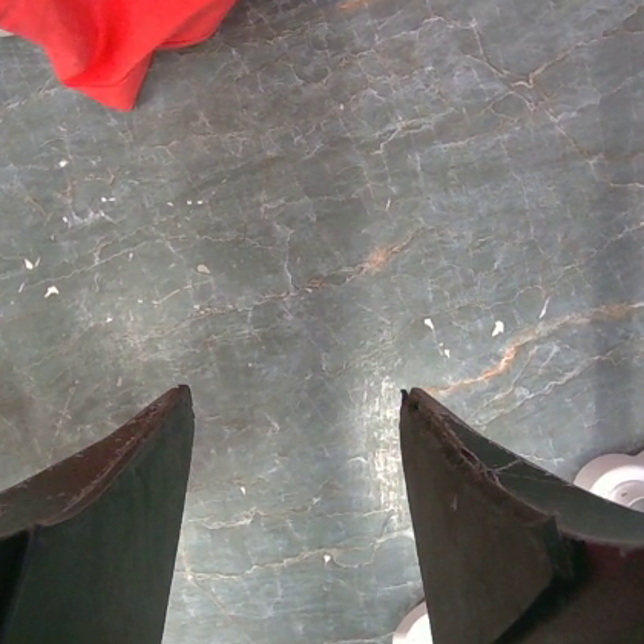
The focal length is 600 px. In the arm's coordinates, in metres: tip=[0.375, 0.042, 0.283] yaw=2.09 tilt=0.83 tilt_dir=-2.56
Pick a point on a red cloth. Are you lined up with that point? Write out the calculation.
Red cloth: at (98, 23)
Where the gripper would land if it went straight down: (322, 341)
Error right in the picture: about -0.124 m
Error up in the picture: about 0.182 m
Picture right, in the arm's axes = (cos(yaw), sin(yaw)) = (cos(2.09), sin(2.09)) = (-0.496, 0.868)
Picture up, in the arm's axes = (-sin(yaw), cos(yaw)) = (-0.868, -0.496)
Move = error right * picture right + error up * picture up = -0.124 * (-0.496, 0.868) + 0.182 * (-0.868, -0.496) = (-0.096, -0.198) m
Target = tip + move = (0.375, 0.042) + (-0.096, -0.198) = (0.279, -0.156) m
Length of the move = sqrt((-0.096)^2 + (-0.198)^2) = 0.220 m
Lined up (within 0.02 m)? 0.220 >= 0.02, so no
